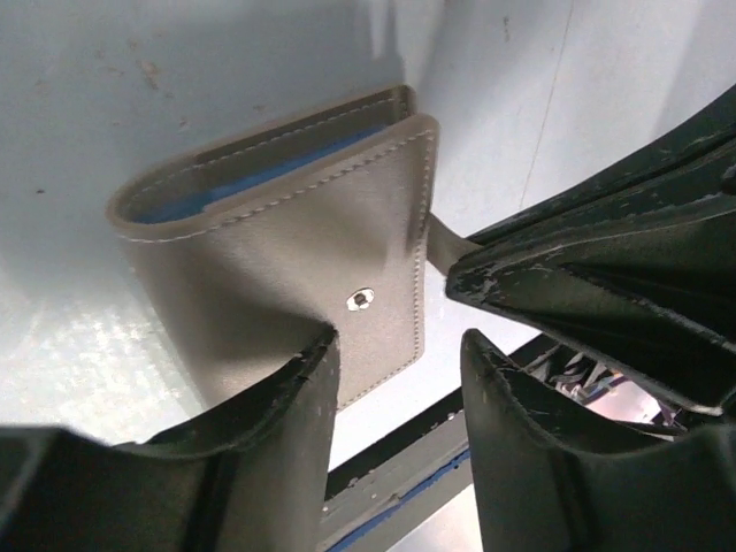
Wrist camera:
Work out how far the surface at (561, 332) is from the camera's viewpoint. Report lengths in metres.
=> 0.139 metres
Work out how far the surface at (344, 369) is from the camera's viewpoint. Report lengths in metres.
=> 0.158 metres
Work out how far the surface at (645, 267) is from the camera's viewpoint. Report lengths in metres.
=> 0.120 metres
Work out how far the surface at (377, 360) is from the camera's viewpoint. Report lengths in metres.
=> 0.170 metres
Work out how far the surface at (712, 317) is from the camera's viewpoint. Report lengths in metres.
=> 0.117 metres
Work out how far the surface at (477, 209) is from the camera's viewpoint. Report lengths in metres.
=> 0.183 metres
